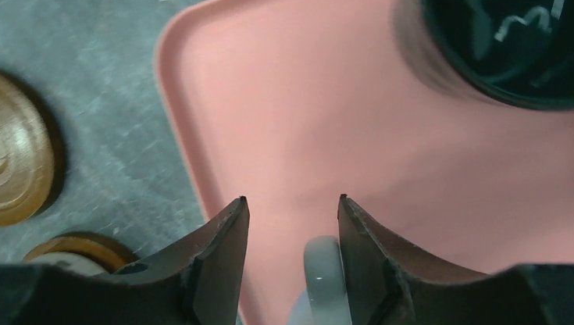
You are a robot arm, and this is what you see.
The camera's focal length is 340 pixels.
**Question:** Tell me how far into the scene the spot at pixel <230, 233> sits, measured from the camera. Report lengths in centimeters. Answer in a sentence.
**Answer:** Its depth is about 10.6 cm.

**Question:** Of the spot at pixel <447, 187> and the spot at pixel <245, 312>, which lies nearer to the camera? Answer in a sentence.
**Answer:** I'd say the spot at pixel <447, 187>.

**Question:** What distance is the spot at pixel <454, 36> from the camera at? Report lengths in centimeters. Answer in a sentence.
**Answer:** It's about 16.9 cm away.

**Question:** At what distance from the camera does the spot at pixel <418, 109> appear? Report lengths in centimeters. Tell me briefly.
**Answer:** Around 18.5 cm.

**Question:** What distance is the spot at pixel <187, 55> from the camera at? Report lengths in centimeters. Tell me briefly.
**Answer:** Depth: 20.0 cm.

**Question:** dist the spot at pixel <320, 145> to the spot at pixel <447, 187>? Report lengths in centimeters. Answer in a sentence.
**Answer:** I get 7.7 cm.

